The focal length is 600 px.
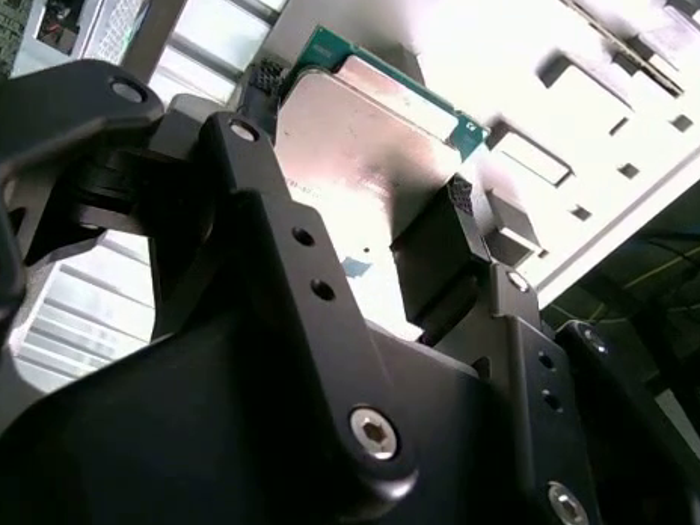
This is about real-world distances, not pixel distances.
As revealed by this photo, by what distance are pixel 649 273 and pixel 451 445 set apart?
5.444ft

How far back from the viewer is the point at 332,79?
14.2 centimetres

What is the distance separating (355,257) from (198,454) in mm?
110

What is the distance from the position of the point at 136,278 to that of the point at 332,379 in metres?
0.39

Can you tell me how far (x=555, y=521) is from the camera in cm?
7.5

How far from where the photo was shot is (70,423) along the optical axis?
2.30 inches

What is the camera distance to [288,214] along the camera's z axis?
0.307 feet

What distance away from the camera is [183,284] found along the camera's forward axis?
0.345ft

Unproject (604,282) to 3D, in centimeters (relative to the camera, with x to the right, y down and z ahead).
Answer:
(63.9, 5.2, 155.4)

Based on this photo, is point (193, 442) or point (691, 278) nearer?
point (193, 442)

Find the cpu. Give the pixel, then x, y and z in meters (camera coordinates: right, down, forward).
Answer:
(377, 150), at (0.007, -0.028, 0.152)

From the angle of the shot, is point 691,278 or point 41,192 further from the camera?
point 691,278

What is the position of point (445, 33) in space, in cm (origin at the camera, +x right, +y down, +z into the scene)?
(5.1, -12.4, 33.1)

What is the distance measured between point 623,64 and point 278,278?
324 mm

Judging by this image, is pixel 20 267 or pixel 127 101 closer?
pixel 20 267

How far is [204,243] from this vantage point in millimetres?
103

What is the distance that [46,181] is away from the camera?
0.289 ft

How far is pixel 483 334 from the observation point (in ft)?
0.38
